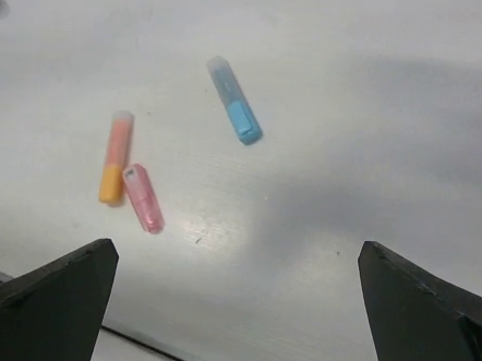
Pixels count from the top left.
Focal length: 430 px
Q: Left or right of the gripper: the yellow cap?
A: Left.
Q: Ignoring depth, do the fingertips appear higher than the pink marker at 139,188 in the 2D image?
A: No.
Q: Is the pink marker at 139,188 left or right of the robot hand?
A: Left.
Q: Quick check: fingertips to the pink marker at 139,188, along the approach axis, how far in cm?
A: 23.5 cm.
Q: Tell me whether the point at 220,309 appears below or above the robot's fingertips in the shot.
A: Below.
